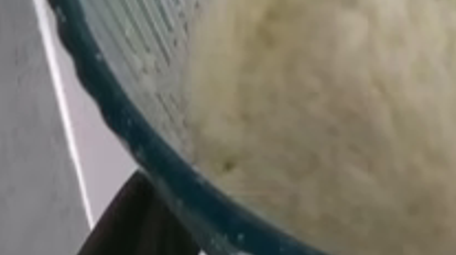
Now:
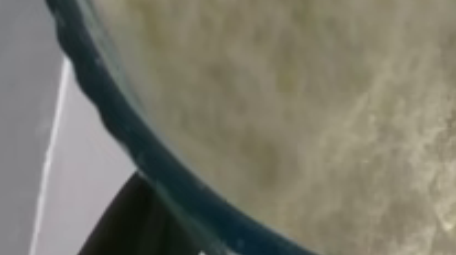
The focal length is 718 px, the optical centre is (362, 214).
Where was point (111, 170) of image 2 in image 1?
out of view
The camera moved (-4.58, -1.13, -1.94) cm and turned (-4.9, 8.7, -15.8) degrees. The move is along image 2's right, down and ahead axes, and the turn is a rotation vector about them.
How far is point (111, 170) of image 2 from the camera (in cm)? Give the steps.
Same point in image 1: out of view, so can't triangulate
Depth by eye ≈ 54.6 cm
